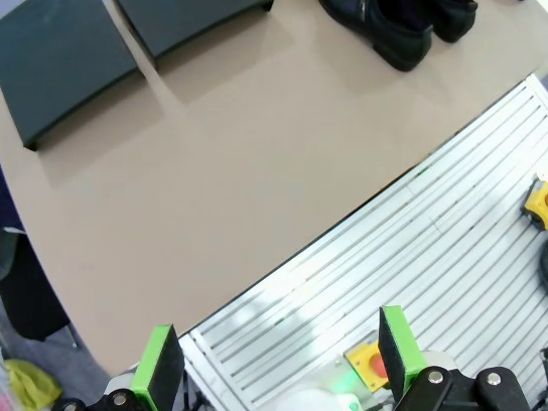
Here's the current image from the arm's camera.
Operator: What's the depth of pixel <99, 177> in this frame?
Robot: 51.6 cm
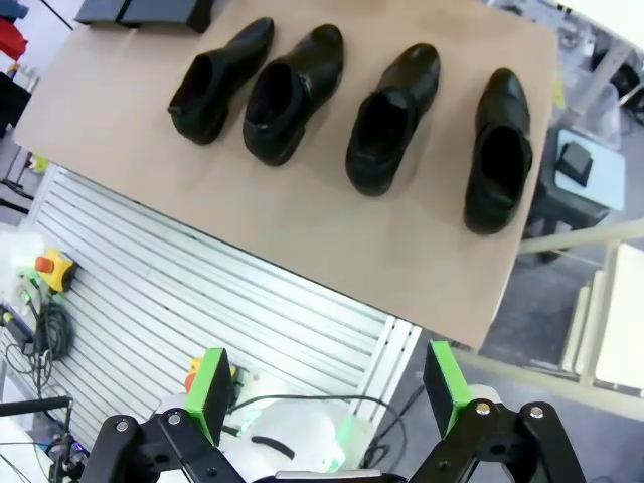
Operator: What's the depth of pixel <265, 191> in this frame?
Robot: 54.2 cm
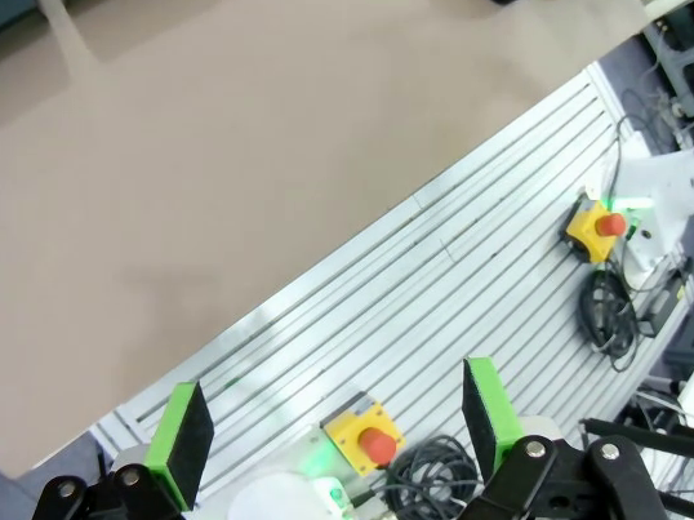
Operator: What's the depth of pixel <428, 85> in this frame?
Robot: 50.1 cm
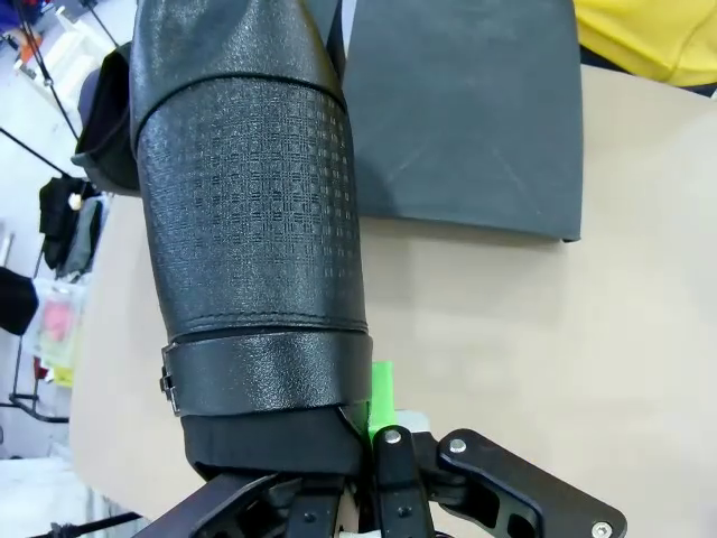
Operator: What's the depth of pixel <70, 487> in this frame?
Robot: 114.4 cm
